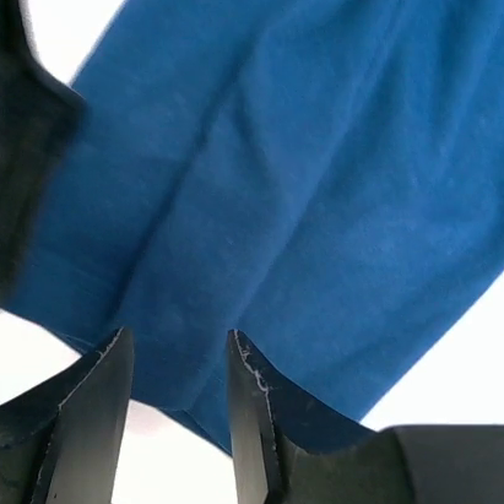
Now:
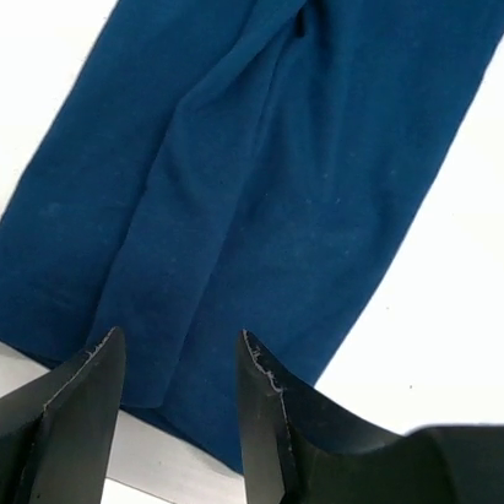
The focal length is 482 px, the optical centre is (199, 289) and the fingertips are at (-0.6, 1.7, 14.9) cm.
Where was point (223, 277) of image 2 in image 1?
[288, 266]
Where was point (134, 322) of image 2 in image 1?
[170, 312]
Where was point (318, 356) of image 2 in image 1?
[388, 373]
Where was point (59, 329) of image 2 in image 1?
[80, 306]
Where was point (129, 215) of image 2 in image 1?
[180, 173]
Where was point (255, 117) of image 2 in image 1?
[365, 57]
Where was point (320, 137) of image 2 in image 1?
[446, 96]
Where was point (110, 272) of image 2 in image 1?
[148, 246]
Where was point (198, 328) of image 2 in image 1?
[246, 323]
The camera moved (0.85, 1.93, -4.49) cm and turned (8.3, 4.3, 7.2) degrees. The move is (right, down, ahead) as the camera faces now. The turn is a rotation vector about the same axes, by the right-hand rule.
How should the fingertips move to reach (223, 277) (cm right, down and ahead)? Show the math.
Same point in image 1: (288, 266)
Lens distortion: small
Corrected for the turn = (288, 266) rotated by (-8.3, -4.3, -7.2) degrees = (252, 327)
Disparity in y = 327 - 277 = 50 px
Pixels from centre = 327 - 289 = 38 px
Depth = (focal length × move down - pixels from centre × move ahead) / disparity = (482 × 1.93 - 38 × (-4.49)) / 50 = (930.26 - (-170.62)) / 50 = 1100.88 / 50 = 22.0 cm
Right of the camera = (x - centre x) × depth / focal length = (223 - 199) × 22.0 / 482 = 1.1 cm
Down from the camera = (y - centre y) × depth / focal length = (277 - 289) × 22.0 / 482 = -0.5 cm
From the fingertips = (right, down, depth) - fingertips = (1.1, -0.5, 22.0) - (-0.6, 1.7, 14.9) = (1.7, -2.2, 7.1) cm
Between the fingers? no
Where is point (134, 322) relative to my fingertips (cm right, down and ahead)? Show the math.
Same point in image 1: (170, 312)
Lens distortion: small
Corrected for the turn = (170, 312) rotated by (-8.3, -4.3, -7.2) degrees = (140, 389)
Disparity in y = 389 - 322 = 67 px
Pixels from centre = 389 - 289 = 100 px
Depth = (focal length × move down - pixels from centre × move ahead) / disparity = (482 × 1.93 - 100 × (-4.49)) / 67 = (930.26 - (-449)) / 67 = 1379.26 / 67 = 20.6 cm
Right of the camera = (x - centre x) × depth / focal length = (134 - 199) × 20.6 / 482 = -2.8 cm
Down from the camera = (y - centre y) × depth / focal length = (322 - 289) × 20.6 / 482 = 1.4 cm
From the fingertips = (right, down, depth) - fingertips = (-2.8, 1.4, 20.6) - (-0.6, 1.7, 14.9) = (-2.2, -0.3, 5.7) cm
Between the fingers? no
